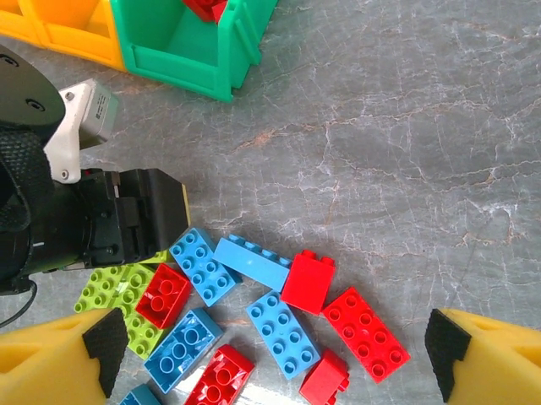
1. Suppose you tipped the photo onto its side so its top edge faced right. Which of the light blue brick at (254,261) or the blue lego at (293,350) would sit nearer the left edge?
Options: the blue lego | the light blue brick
the blue lego
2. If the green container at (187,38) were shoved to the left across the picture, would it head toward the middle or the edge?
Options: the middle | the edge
the edge
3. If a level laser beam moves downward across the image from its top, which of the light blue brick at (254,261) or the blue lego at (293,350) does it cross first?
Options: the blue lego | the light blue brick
the light blue brick
